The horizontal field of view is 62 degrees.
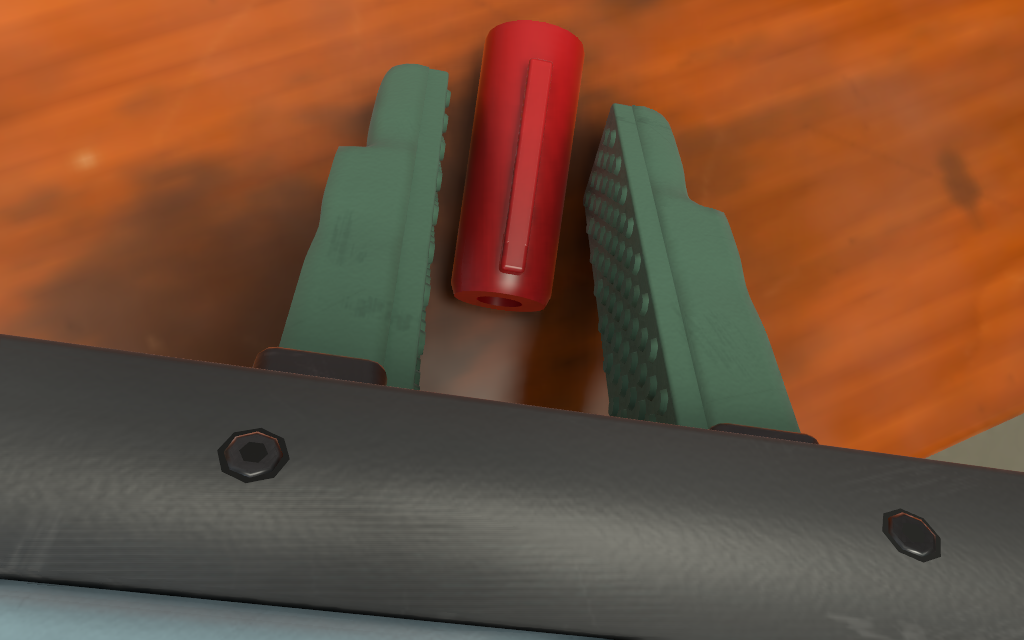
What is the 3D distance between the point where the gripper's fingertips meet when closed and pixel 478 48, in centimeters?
2.3

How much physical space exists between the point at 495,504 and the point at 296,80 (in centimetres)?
11.5

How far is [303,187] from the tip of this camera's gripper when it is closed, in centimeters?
3.9

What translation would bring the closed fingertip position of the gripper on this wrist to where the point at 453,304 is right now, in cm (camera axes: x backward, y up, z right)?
(-0.3, -2.9, -1.2)

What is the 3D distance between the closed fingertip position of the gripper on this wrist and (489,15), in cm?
2.9

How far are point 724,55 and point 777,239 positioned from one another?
0.125ft

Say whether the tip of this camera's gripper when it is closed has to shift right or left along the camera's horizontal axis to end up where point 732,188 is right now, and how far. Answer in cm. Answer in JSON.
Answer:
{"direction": "right", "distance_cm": 4.1}

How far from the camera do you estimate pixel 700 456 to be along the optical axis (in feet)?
0.225

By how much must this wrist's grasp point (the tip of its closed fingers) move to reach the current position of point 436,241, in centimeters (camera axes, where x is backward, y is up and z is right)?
(-0.4, -1.8, -1.5)

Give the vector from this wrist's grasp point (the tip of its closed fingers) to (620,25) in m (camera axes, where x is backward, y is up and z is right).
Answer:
(-0.017, 0.025, 0.020)

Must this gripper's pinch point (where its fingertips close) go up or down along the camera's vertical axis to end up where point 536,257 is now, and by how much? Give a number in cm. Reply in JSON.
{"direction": "down", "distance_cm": 2.2}

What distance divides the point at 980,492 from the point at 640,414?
3.8cm

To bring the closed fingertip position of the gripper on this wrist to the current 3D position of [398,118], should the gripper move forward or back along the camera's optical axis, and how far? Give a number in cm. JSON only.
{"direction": "back", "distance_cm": 2.4}

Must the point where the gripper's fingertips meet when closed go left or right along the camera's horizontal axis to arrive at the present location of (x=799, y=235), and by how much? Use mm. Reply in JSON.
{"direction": "right", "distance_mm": 55}

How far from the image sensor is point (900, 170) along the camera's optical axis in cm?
17.1

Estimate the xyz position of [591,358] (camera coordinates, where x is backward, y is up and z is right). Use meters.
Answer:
(-0.155, -0.007, 0.014)

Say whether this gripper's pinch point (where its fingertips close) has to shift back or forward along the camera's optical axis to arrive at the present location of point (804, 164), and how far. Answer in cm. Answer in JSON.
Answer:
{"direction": "forward", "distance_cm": 1.9}

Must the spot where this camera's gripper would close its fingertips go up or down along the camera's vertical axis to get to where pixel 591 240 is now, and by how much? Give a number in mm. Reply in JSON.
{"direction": "down", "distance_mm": 19}

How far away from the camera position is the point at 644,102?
0.539ft

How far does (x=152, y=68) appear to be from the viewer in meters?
0.150
